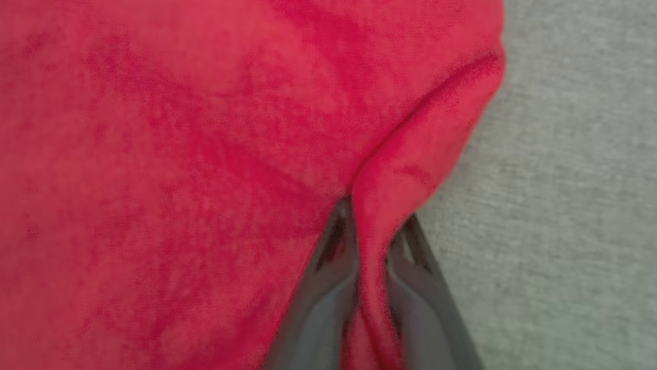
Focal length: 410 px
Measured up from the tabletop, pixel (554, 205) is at 0.0 cm.
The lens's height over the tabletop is 9.9 cm.
